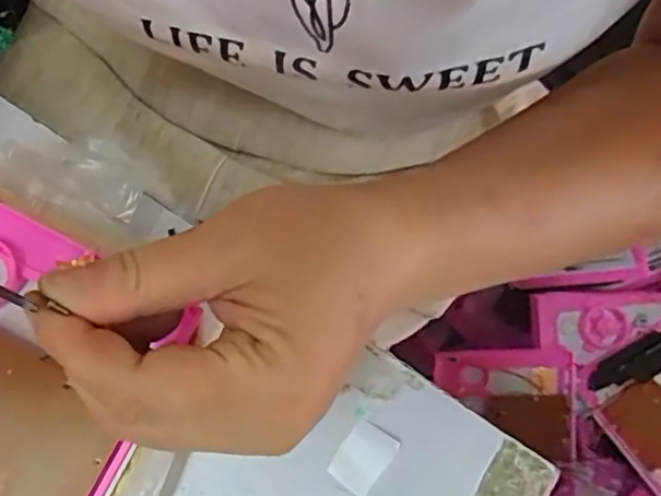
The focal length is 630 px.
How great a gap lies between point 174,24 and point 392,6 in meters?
0.087

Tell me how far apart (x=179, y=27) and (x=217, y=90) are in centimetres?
10.5

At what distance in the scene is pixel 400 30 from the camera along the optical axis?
22.9 centimetres

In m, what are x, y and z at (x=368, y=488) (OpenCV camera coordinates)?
(0.014, 0.105, 0.277)

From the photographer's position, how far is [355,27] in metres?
0.231

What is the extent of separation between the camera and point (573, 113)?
28.6 cm

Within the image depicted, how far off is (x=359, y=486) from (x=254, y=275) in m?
0.139

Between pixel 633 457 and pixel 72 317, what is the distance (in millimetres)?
684

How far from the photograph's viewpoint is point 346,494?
0.275 metres

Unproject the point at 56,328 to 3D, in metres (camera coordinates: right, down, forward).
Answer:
(-0.075, 0.022, 0.159)

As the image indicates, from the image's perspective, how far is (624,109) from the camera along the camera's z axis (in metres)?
0.278

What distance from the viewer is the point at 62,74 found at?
0.380 metres

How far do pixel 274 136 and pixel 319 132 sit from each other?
26 millimetres

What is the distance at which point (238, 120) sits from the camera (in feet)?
1.219

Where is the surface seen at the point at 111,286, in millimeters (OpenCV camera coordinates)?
(-60, 11, 165)

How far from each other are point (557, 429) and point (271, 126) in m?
0.502

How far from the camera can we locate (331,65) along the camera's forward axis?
0.255 meters

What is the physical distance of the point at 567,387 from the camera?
72.1cm
